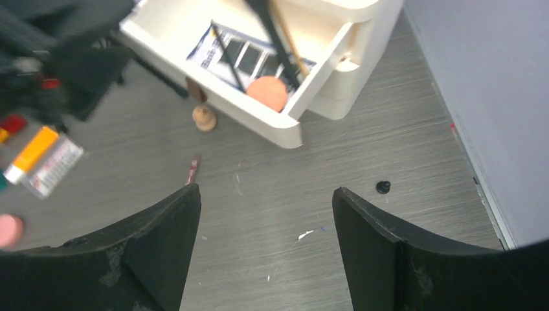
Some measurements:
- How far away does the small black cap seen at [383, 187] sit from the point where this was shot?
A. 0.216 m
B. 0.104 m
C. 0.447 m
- C
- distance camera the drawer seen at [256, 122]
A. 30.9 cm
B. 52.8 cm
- A
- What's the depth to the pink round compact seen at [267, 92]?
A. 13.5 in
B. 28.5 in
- A
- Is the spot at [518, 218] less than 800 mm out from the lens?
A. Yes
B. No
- A
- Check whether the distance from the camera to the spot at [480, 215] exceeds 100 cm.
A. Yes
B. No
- B
